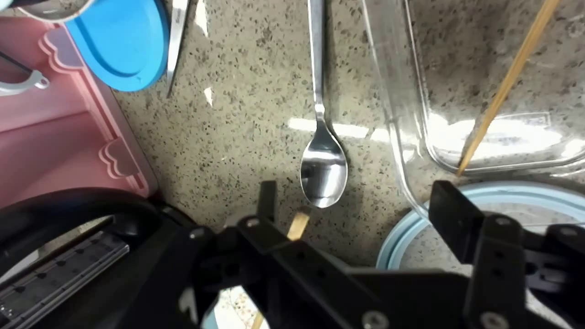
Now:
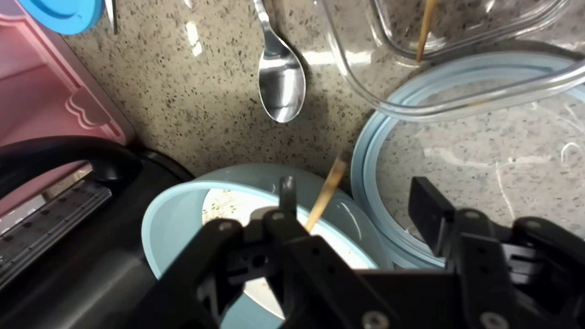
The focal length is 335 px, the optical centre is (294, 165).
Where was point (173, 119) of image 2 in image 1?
[202, 182]
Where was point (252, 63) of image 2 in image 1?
[296, 147]
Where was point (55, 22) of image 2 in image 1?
[113, 78]
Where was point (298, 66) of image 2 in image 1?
[344, 163]
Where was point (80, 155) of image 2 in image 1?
[107, 209]
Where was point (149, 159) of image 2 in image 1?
[165, 214]
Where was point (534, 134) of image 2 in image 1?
hidden
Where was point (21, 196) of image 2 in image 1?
hidden
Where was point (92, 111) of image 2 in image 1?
[123, 162]
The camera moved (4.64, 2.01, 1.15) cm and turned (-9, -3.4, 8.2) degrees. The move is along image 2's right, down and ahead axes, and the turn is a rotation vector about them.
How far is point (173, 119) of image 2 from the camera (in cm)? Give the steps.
Match in image 1: (202, 182)
Lens distortion: small
With the camera's turn undone = (202, 182) rotated by (9, 3.4, -8.2) degrees = (222, 141)
Parallax in x = 222 − 173 = 49 px
Pixels from centre = 222 − 294 = -72 px
Depth = (focal length × move right − pixels from centre × move ahead) ÷ parallax = (335 × 4.64 − (-72) × 1.15) ÷ 49 = (1554.4 − (-82.8)) ÷ 49 = 1637.2 ÷ 49 = 33.4 cm
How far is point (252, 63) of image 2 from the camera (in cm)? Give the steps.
Match in image 1: (296, 147)
Lens distortion: small
With the camera's turn undone = (296, 147) rotated by (9, 3.4, -8.2) degrees = (310, 92)
Parallax in x = 310 − 252 = 58 px
Pixels from centre = 310 − 294 = 16 px
Depth = (focal length × move right − pixels from centre × move ahead) ÷ parallax = (335 × 4.64 − 16 × 1.15) ÷ 58 = (1554.4 − 18.4) ÷ 58 = 1536 ÷ 58 = 26.5 cm
